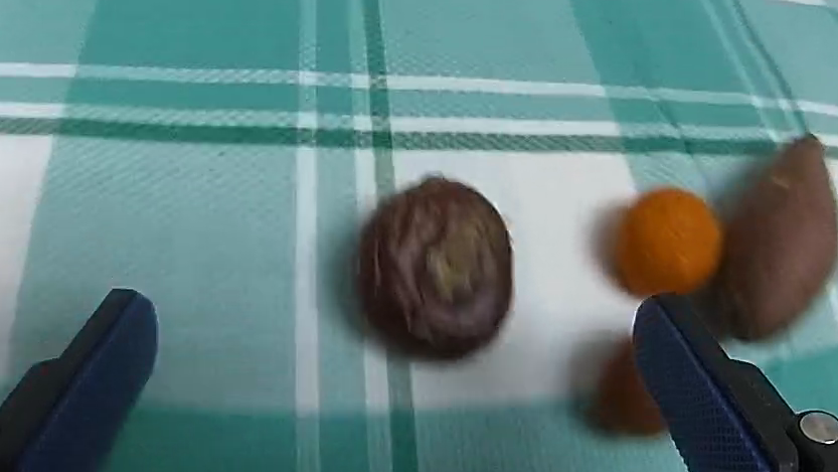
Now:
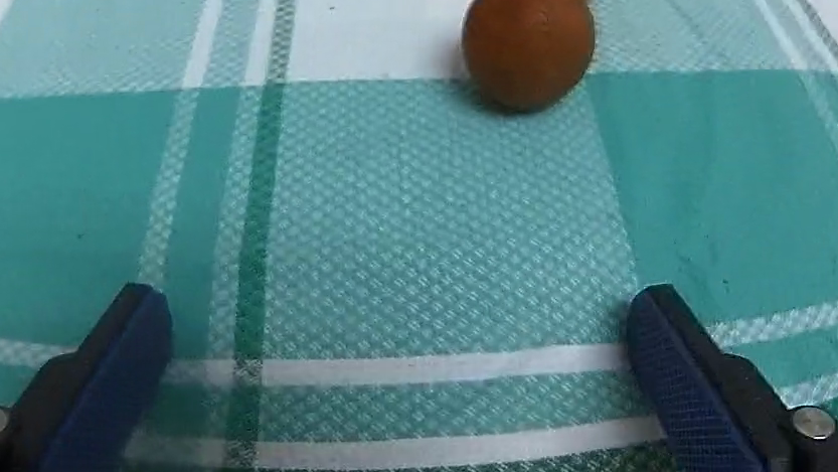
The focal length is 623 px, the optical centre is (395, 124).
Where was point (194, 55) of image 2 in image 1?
[301, 365]
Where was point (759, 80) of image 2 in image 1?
[815, 360]
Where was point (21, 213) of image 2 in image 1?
out of view
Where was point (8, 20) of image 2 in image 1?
[34, 261]
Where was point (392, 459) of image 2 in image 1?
out of view
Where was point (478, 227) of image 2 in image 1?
out of view
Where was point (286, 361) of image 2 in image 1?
out of view
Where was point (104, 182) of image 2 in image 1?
out of view
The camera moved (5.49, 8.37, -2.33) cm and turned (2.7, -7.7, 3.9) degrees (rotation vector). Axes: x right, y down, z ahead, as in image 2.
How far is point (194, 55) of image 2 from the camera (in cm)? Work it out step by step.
Match in image 1: (301, 365)
Lens distortion: too large to triangulate
Depth ≈ 16.2 cm
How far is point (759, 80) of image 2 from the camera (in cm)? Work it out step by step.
Match in image 1: (815, 360)
Lens distortion: too large to triangulate
Depth ≈ 15.4 cm
